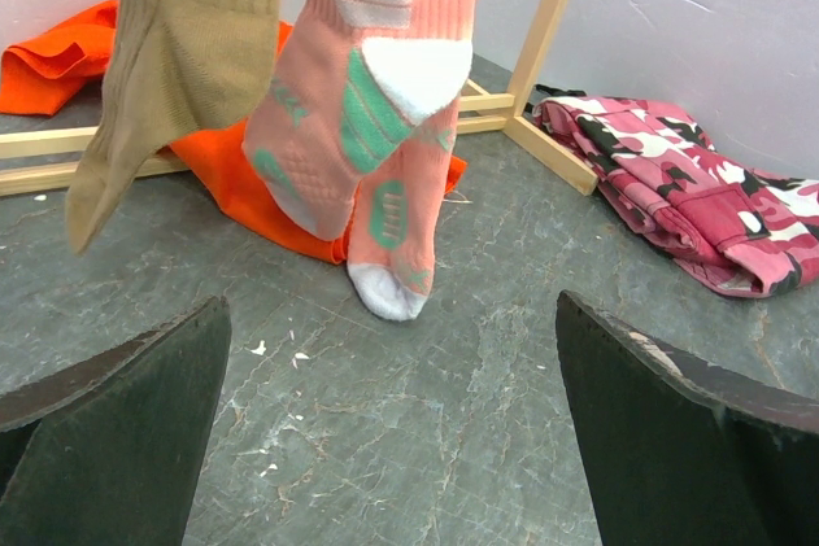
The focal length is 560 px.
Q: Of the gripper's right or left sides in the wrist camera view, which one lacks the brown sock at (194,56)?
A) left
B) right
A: B
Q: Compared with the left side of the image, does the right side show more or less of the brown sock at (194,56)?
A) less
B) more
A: A
